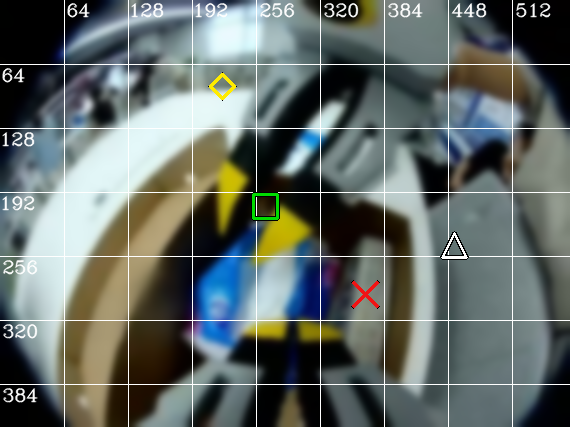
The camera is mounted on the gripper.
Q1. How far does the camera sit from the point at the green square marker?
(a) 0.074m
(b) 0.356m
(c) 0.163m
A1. (c)

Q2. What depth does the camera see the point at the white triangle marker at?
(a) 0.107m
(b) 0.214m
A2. (b)

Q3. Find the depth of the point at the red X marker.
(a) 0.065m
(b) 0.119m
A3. (b)

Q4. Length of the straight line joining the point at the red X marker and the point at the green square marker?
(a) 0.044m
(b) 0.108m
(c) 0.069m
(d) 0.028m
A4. (b)

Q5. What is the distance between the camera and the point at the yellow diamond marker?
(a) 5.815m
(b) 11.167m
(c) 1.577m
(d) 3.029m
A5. (d)

